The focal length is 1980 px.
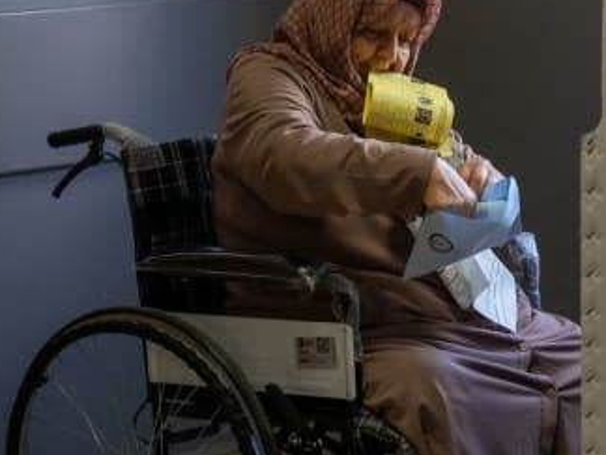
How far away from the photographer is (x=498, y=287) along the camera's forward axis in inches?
130

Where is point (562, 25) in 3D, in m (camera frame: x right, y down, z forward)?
(0.55, -0.43, 4.17)

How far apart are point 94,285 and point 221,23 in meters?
0.63

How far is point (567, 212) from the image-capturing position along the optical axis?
420cm

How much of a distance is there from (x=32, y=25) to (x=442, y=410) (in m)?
1.27

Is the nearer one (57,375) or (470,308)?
(470,308)

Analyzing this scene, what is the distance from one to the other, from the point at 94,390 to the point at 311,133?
114 cm

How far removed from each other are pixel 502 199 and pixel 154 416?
690mm

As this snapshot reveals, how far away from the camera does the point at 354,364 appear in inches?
119

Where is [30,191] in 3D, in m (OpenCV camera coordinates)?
(-0.53, -0.07, 3.89)

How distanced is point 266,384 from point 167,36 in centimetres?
116

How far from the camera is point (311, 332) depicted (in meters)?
3.08

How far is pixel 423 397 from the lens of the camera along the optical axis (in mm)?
3021

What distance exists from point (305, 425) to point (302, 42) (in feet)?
2.18

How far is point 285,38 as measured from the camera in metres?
3.37

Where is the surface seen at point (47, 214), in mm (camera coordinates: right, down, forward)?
(-504, -26, 3926)

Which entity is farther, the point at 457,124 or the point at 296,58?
the point at 457,124

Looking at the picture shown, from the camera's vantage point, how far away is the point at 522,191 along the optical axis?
4.28m

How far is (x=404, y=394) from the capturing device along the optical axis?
3.03 metres

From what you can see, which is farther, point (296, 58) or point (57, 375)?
point (57, 375)

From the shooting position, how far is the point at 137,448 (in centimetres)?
350
